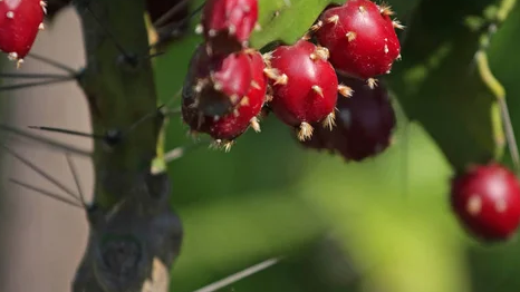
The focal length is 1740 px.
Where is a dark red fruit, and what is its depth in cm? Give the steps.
Location: (302, 86)
Endpoints: (294, 45), (311, 134)
Apparent size = √((311 − 294)² + (134 − 45)²) = 91 px
Real size ≈ 3.4 cm
Distance from the camera = focal length × real size ÷ apparent size = 1740 × 3.4 ÷ 91 = 65.0 cm
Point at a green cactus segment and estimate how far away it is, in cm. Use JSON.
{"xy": [460, 54], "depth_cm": 81.8}
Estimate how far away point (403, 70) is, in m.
0.822
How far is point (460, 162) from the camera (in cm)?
87.3
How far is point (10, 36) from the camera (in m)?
0.667
